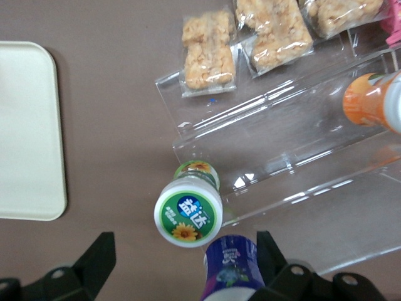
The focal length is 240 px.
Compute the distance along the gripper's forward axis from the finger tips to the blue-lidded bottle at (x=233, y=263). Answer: Approximately 0.016m.
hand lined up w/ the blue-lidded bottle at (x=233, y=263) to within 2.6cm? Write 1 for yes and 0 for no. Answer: 0
